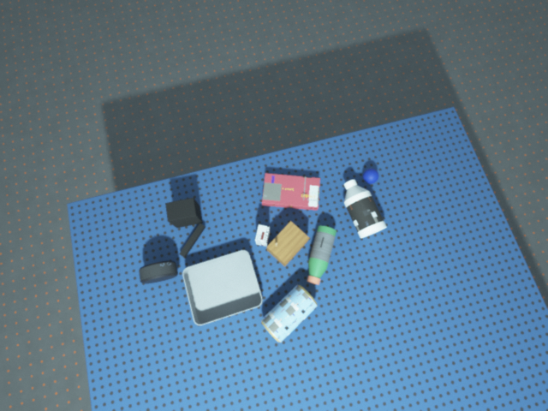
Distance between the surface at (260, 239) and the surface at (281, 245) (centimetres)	5.0
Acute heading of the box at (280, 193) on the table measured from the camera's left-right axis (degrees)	5
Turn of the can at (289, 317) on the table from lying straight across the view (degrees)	43
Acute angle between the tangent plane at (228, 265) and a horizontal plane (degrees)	0
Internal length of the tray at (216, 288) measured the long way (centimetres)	15.9
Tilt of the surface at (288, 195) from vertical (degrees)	90
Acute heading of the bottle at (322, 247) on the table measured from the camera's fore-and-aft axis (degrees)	16
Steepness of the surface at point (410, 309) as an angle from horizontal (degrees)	0
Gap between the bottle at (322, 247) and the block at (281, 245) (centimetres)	1.4
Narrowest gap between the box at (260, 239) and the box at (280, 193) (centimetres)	6.6
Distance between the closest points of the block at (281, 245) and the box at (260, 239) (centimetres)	0.7
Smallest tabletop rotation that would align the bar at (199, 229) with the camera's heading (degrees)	30
